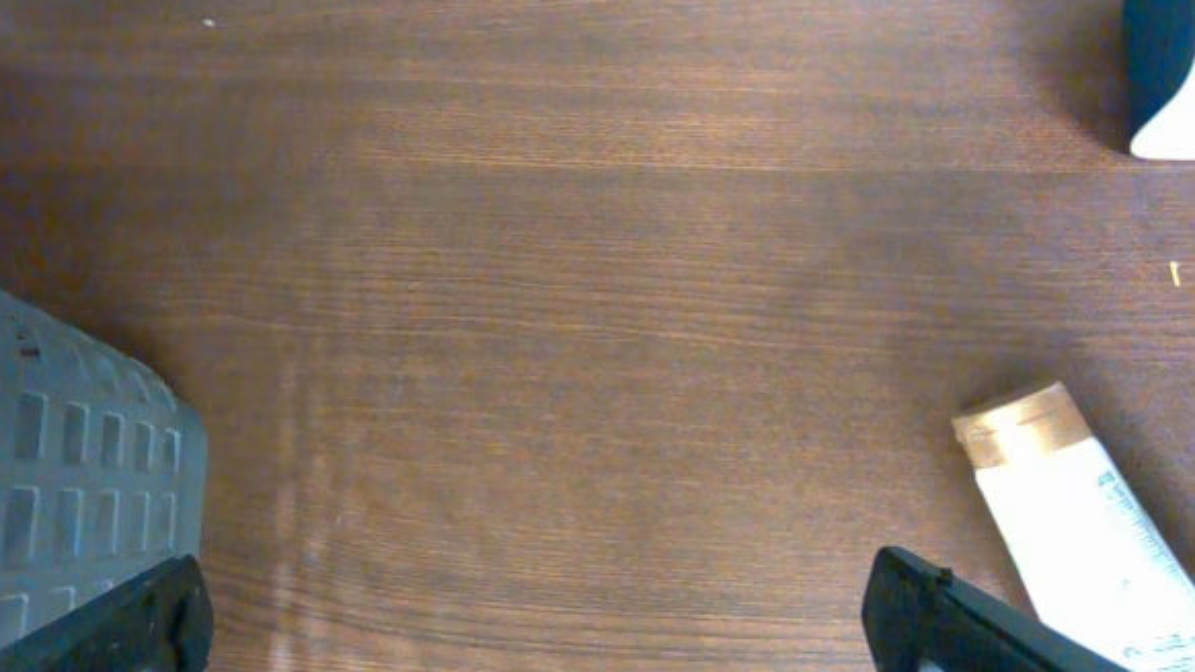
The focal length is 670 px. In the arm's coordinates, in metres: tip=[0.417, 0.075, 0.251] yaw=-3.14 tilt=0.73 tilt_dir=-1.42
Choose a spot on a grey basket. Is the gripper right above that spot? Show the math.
Grey basket: at (44, 442)
Going straight down, the gripper lands at: (602, 550)
Error right in the picture ≈ -0.200 m
Error up in the picture ≈ 0.037 m
Picture right, in the arm's axes = (cos(yaw), sin(yaw)) = (cos(-3.14), sin(-3.14)) = (-1.000, -0.002)
Picture up, in the arm's axes = (-sin(yaw), cos(yaw)) = (0.002, -1.000)
Move = error right × picture right + error up × picture up = -0.200 × (-1.000, -0.002) + 0.037 × (0.002, -1.000) = (0.200, -0.037) m
Target = tip + move = (0.417, 0.075) + (0.200, -0.037) = (0.617, 0.038) m
Length of the move = √(0.200² + (-0.037)²) = 0.203 m
Lined up (within 0.02 m)? 0.203 ≥ 0.02, so no
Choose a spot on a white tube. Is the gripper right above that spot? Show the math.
White tube: at (1111, 590)
Going straight down, the gripper lands at: (602, 550)
Error right in the picture ≈ 0.222 m
Error up in the picture ≈ -0.014 m
Picture right, in the arm's axes = (cos(yaw), sin(yaw)) = (cos(-3.14), sin(-3.14)) = (-1.000, -0.002)
Picture up, in the arm's axes = (-sin(yaw), cos(yaw)) = (0.002, -1.000)
Move = error right × picture right + error up × picture up = 0.222 × (-1.000, -0.002) + (-0.014) × (0.002, -1.000) = (-0.222, 0.014) m
Target = tip + move = (0.417, 0.075) + (-0.222, 0.014) = (0.195, 0.089) m
Length of the move = √((-0.222)² + 0.014²) = 0.222 m
Lined up (within 0.02 m)? 0.222 ≥ 0.02, so no
